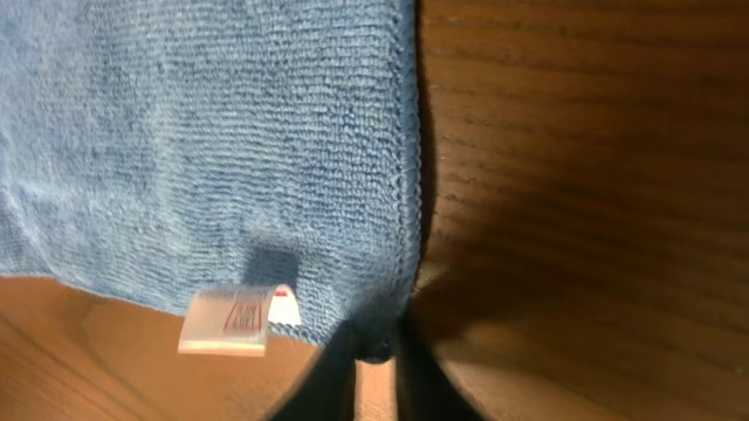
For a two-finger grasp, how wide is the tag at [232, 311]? about 1.7 cm
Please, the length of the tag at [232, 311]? about 3.0 cm
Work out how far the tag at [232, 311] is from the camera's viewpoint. about 9.8 cm
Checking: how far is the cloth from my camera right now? about 9.7 cm
